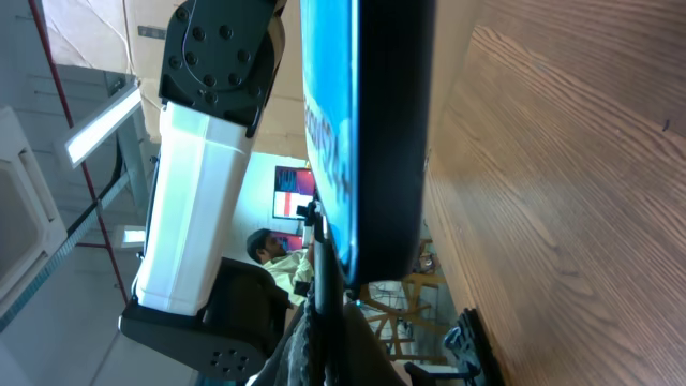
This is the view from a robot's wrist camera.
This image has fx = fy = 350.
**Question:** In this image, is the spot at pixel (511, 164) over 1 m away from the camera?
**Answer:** no

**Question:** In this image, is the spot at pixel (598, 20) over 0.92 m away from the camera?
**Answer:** no

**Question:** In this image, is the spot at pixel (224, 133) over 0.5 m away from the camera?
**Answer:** no

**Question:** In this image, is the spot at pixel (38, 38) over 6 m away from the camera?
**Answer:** no

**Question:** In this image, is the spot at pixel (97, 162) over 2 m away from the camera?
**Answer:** yes

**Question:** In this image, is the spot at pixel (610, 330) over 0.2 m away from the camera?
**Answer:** yes

